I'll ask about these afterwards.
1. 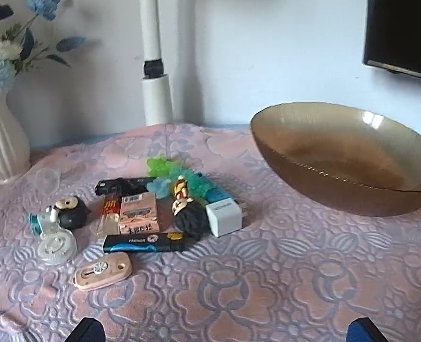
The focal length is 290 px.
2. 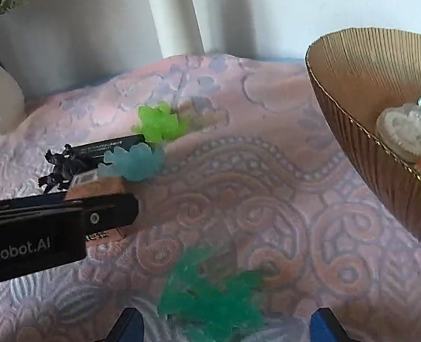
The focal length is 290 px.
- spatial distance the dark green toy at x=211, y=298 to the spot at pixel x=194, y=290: 1 cm
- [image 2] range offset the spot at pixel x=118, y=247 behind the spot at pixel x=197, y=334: 5 cm
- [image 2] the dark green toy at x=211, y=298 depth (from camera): 12 cm
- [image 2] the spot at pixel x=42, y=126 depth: 31 cm
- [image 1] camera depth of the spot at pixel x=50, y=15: 40 cm
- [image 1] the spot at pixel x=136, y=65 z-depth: 50 cm
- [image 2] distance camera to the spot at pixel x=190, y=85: 27 cm
